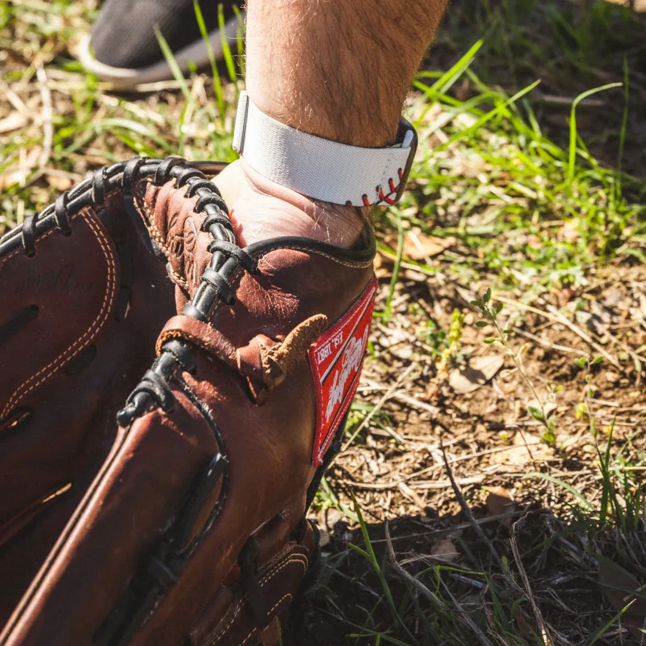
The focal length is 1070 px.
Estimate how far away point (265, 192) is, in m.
0.418
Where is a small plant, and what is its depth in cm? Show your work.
Pixel: (500, 340)
Endpoints: (481, 298), (555, 442)
Size in pixels = √((555 − 481)² + (442 − 298)²) = 162 px
Actual size ≈ 7.0 cm
Distance from the camera = focal length × actual size / size in pixels = 1070 × 7.0 / 162 = 46.2 cm
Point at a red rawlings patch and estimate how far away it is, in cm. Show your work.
Pixel: (338, 368)
Endpoints: (314, 465), (373, 279)
Size in pixels = √((373 − 314)² + (465 − 279)²) = 195 px
Actual size ≈ 7.4 cm
Distance from the camera = focal length × actual size / size in pixels = 1070 × 7.4 / 195 = 40.6 cm
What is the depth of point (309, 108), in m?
0.410
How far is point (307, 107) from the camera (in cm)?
41.0
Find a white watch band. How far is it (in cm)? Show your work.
Pixel: (322, 159)
Endpoints: (233, 137), (405, 180)
Size in pixels = √((405 − 233)² + (180 − 137)²) = 177 px
Actual size ≈ 6.9 cm
Distance from the camera = focal length × actual size / size in pixels = 1070 × 6.9 / 177 = 41.7 cm
